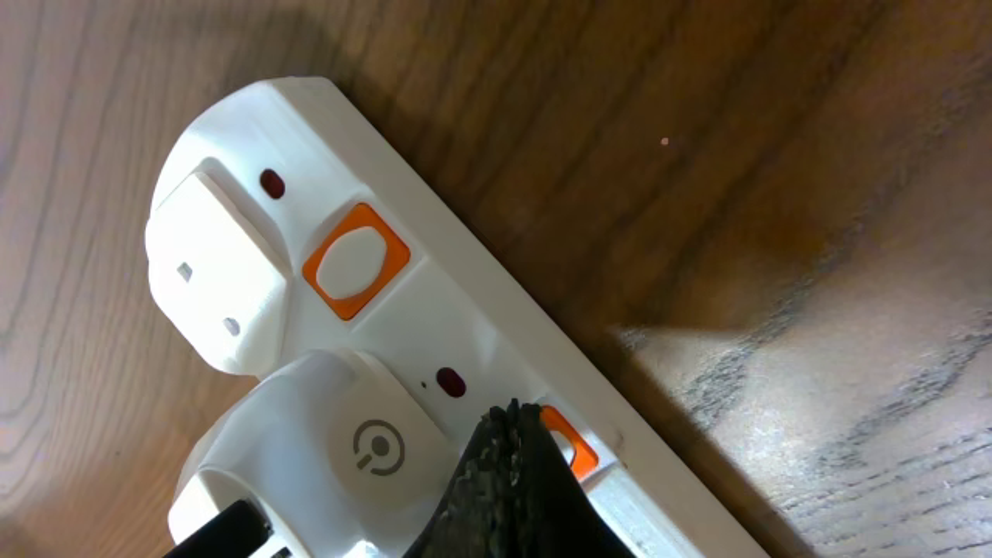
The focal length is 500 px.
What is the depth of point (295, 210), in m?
0.103
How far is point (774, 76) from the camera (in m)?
0.080
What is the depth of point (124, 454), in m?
0.272
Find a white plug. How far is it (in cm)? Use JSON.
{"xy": [219, 278], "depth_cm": 11.6}
